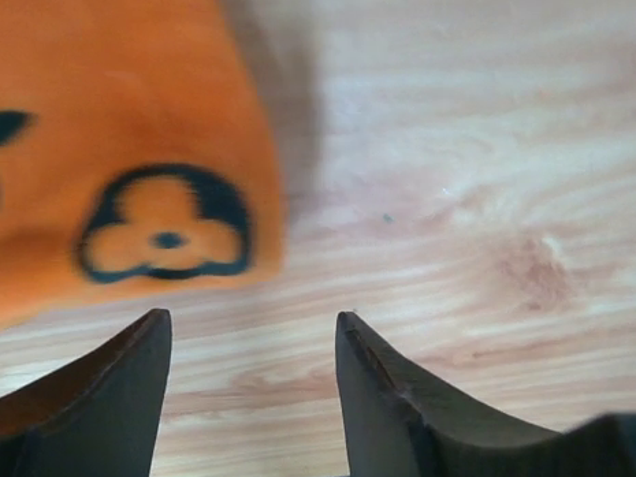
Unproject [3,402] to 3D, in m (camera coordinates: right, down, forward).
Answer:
(-0.050, 0.026, 0.080)

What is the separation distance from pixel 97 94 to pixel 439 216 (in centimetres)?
14.2

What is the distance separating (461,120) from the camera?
0.697 ft

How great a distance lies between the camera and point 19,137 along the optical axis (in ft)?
0.592

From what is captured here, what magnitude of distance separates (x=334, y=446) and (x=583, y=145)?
185 mm

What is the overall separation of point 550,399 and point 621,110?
14.7 cm

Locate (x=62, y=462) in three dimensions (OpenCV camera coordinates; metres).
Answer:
(-0.036, 0.031, 0.070)

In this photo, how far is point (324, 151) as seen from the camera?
0.212 m

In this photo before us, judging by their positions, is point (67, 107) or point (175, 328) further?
point (175, 328)

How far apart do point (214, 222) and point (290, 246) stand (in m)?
0.047

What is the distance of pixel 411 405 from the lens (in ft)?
0.276

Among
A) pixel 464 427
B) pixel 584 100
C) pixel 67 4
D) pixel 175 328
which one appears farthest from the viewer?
pixel 175 328

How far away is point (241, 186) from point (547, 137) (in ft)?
0.404

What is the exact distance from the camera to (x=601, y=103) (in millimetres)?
215

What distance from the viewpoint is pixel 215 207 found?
0.620 ft

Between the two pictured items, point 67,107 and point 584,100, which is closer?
point 67,107

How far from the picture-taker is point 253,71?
0.196m

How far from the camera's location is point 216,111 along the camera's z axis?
0.602 feet

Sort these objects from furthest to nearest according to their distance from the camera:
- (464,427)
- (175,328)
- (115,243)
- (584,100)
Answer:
(175,328)
(584,100)
(115,243)
(464,427)

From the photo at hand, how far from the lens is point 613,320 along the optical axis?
0.855 ft

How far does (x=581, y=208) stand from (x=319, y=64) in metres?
0.127

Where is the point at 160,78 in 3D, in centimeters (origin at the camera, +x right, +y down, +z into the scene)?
(-5.3, -5.4, 17.7)

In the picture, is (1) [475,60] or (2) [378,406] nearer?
(2) [378,406]
